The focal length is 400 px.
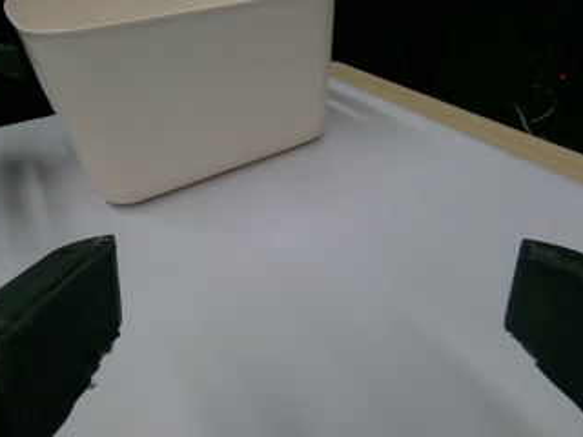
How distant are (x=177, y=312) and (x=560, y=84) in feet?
5.233

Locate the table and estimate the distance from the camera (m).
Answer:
[325,301], 0.257 m

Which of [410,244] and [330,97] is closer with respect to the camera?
[410,244]

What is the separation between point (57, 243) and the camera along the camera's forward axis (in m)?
0.311

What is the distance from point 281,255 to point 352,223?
0.218 feet

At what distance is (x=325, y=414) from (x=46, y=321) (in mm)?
170

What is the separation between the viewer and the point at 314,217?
325mm

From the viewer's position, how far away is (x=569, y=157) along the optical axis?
411 mm

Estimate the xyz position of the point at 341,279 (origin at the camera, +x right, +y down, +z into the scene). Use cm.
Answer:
(3.3, 4.1, 27.1)

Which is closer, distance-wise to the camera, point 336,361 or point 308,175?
point 336,361

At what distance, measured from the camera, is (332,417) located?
0.199 metres

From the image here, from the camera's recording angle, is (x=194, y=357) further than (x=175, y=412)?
Yes

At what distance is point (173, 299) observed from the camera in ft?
0.859

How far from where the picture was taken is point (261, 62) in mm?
331

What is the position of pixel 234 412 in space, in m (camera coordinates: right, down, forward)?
(-0.030, 0.100, 0.202)

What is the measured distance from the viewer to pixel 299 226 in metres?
0.316

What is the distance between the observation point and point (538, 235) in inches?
11.79

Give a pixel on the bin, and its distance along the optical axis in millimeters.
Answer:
[177,90], 302 millimeters
